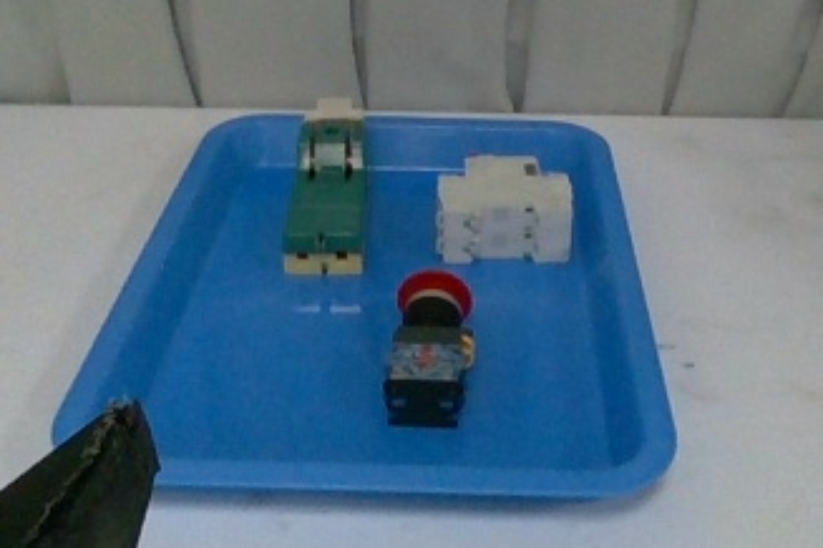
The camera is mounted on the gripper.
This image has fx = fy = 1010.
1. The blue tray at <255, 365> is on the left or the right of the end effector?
Left.
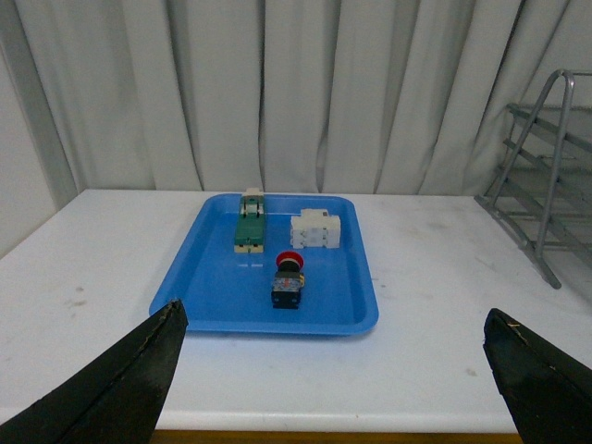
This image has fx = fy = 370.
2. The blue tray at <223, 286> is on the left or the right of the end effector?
Left.
